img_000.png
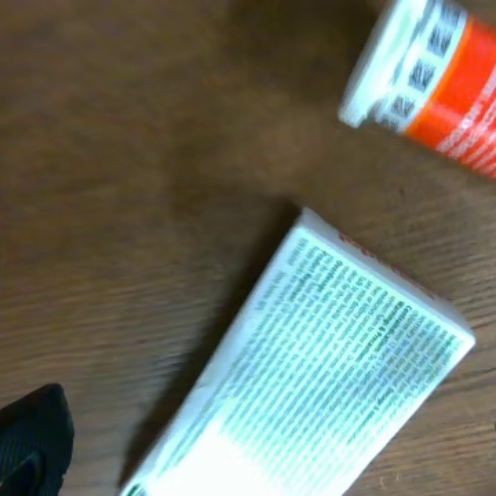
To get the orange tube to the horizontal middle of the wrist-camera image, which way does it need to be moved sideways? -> left
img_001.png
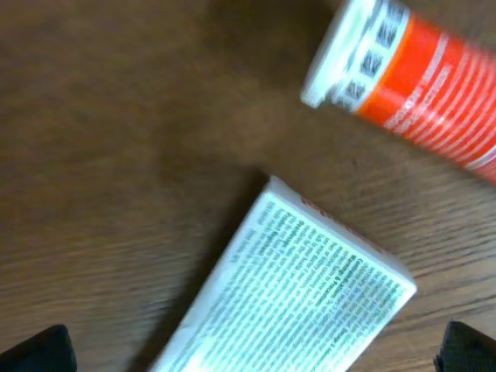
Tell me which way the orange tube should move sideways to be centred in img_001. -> left
